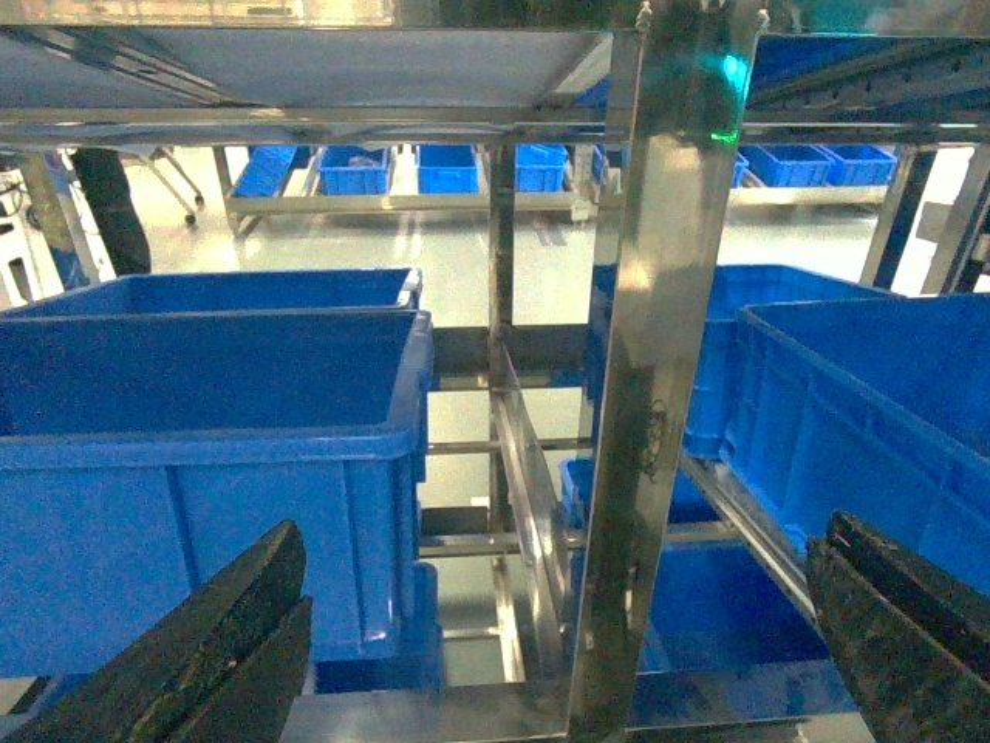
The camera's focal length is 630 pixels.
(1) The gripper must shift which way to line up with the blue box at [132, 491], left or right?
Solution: left
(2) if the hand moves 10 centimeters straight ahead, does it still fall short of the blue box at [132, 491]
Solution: yes
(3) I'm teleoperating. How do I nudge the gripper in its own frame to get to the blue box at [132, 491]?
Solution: 22.5 centimeters to the left / 16.5 centimeters down / 20.5 centimeters forward
